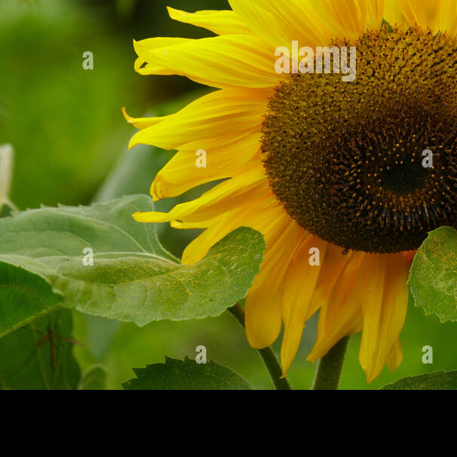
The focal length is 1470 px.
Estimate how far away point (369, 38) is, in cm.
49.5
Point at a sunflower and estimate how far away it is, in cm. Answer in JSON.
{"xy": [393, 111], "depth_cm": 48.6}
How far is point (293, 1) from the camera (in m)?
0.49
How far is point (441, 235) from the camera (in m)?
0.48
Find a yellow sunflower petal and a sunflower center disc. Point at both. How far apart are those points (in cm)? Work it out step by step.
Yellow sunflower petal: at (211, 59), depth ~ 49.6 cm
Sunflower center disc: at (394, 140), depth ~ 48.8 cm
Gap in the image plane ~ 6.7 cm
Depth gap = 49.6 - 48.8 = 0.8 cm
Total distance = sqrt(gap in the image plane**2 + depth gap**2) = sqrt(6.7**2 + 0.8**2) = 6.7 cm
